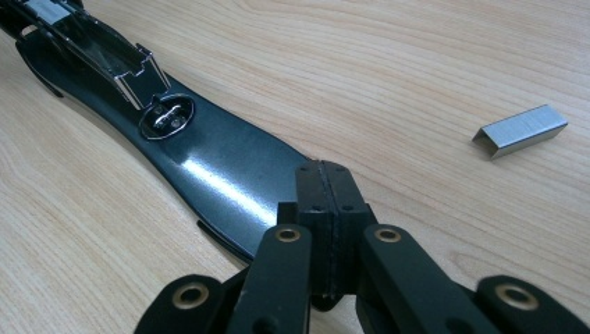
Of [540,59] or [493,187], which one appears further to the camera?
[540,59]

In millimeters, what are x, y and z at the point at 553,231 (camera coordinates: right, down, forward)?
(100, 25, 116)

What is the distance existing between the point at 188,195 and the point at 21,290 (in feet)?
0.253

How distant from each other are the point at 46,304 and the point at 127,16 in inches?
7.79

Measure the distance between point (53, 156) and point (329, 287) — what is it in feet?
0.532

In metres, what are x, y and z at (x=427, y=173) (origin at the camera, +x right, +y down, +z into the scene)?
(0.059, 0.003, 0.134)

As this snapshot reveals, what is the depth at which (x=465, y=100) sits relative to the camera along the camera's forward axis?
154 mm

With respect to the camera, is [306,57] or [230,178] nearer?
[230,178]

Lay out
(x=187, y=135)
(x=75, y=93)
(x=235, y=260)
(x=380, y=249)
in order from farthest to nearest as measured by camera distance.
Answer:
(x=75, y=93) > (x=187, y=135) > (x=235, y=260) > (x=380, y=249)

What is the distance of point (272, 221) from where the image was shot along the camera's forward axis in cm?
10.1

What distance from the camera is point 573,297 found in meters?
0.104

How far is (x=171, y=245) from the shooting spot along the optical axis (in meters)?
0.127

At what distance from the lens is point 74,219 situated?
5.40 inches

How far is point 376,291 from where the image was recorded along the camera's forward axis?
65mm

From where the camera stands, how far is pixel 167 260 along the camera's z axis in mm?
123

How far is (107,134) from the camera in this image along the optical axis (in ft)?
0.533

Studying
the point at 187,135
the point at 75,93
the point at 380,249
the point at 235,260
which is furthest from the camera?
the point at 75,93

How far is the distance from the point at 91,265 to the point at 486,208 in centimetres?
16.5

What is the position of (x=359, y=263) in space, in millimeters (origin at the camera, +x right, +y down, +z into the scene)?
(16, 24, 74)

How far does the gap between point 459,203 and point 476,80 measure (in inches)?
3.01

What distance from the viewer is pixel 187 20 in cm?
21.3

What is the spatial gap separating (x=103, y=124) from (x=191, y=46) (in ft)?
0.241
